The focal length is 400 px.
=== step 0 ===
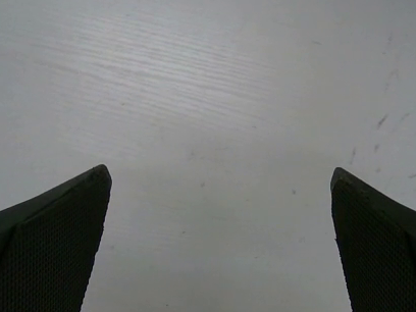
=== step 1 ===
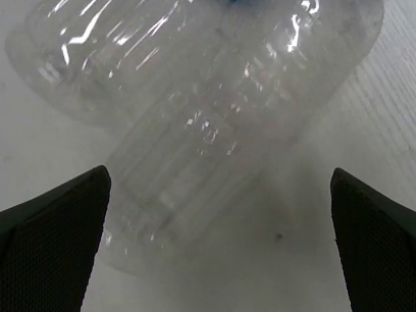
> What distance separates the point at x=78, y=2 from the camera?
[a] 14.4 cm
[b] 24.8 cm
b
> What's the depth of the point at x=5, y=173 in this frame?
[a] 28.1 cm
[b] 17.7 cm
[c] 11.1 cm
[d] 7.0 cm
a
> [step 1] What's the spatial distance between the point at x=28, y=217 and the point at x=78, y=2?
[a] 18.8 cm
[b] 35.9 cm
a
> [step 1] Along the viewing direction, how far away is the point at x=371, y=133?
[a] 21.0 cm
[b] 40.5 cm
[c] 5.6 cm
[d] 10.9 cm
a
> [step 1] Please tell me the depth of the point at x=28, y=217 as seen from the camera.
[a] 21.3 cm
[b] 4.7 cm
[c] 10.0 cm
c
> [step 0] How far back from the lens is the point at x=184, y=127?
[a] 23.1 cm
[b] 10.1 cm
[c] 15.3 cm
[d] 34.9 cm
d
